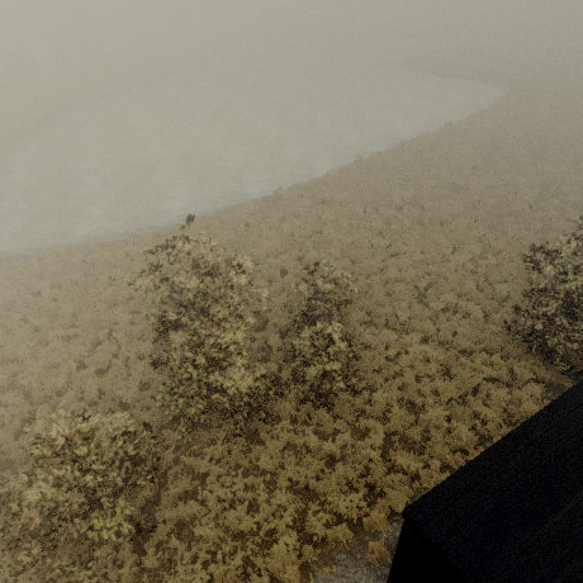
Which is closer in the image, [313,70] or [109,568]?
[109,568]

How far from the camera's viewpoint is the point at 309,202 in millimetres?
22108

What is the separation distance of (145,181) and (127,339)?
15865mm

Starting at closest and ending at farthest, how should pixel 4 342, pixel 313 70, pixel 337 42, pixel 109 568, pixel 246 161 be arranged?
pixel 109 568 → pixel 4 342 → pixel 246 161 → pixel 313 70 → pixel 337 42

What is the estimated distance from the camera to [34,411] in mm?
13094

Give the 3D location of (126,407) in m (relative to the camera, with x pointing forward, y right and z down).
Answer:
(13.13, -5.27, 3.62)

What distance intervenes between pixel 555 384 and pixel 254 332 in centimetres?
983

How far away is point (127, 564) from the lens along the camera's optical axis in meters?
9.62

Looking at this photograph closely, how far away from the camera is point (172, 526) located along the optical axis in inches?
407

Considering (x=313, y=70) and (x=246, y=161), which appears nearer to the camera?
(x=246, y=161)

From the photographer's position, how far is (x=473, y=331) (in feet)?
49.1

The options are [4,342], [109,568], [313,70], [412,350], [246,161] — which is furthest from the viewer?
[313,70]

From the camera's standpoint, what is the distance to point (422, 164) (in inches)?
1040

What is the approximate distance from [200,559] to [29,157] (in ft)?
109

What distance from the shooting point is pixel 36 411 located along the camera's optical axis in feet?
42.9

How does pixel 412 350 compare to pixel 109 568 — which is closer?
pixel 109 568

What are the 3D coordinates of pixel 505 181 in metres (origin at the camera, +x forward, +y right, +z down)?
(24.00, 12.66, -6.59)
